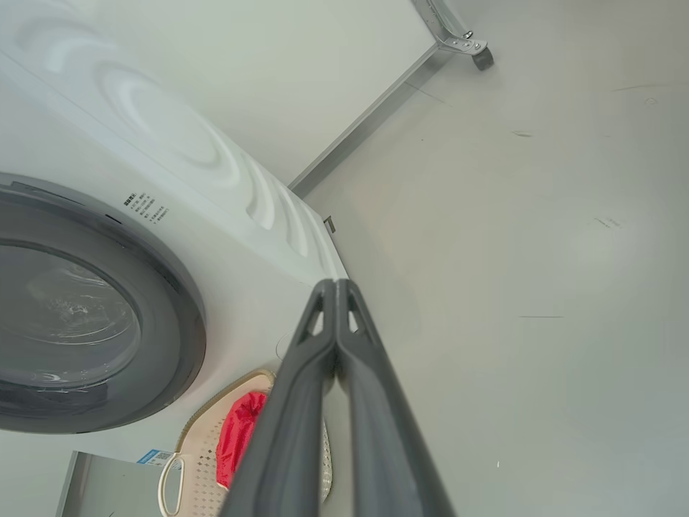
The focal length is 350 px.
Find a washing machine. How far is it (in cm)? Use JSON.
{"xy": [97, 259], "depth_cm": 40.8}
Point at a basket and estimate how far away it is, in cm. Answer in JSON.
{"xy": [203, 494], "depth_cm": 59.7}
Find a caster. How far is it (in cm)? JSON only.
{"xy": [484, 59], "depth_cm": 72.6}
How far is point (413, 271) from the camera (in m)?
0.608
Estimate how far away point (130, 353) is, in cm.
52.8
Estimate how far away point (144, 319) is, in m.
0.473
